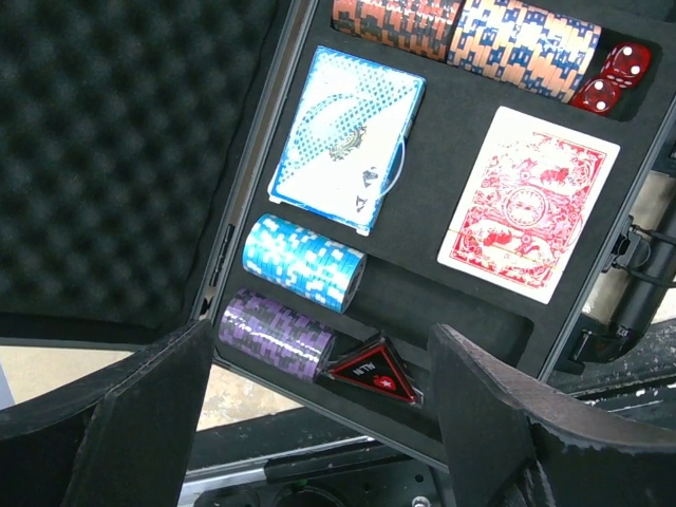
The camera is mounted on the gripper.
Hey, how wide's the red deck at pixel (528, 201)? About 6.4 centimeters.
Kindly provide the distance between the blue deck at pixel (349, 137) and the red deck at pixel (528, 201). Estimated: 10.3 centimeters.
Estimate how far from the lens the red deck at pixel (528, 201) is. Roughly 24.2 centimeters from the viewpoint.
